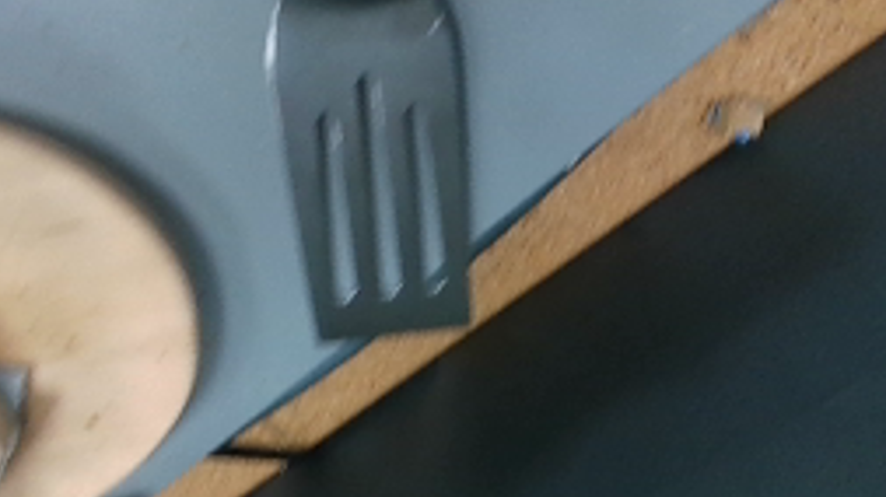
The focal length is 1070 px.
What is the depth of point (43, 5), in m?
0.232
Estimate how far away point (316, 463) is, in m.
0.588
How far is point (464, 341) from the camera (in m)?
0.571
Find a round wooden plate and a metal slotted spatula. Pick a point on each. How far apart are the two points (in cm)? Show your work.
Round wooden plate: pixel (43, 271), depth ≈ 24.8 cm
Metal slotted spatula: pixel (362, 50), depth ≈ 24.0 cm
Difference in the image plane ≈ 8.9 cm
Depth difference = 24.8 - 24.0 = 0.8 cm
Straight-line distance = √(difference in the image plane² + depth difference²) = √(8.9² + 0.8²) = 8.9 cm
